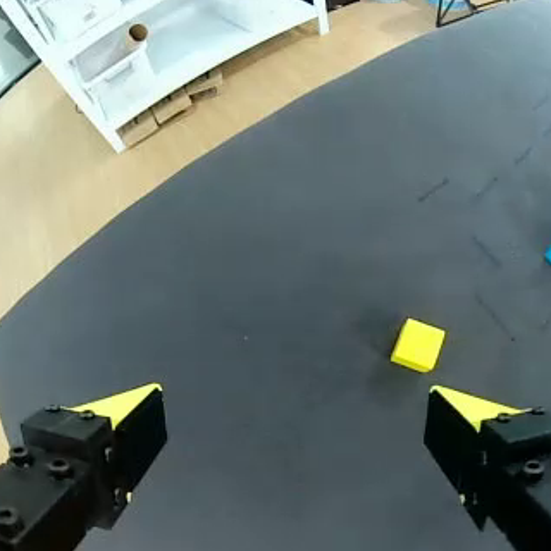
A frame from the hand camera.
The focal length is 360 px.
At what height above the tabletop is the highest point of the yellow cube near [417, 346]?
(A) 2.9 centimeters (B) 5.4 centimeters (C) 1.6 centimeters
(A)
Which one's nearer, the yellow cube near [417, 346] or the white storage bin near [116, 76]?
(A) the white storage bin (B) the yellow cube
(B)
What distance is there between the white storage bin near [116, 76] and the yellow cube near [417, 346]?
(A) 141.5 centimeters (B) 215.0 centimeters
(A)
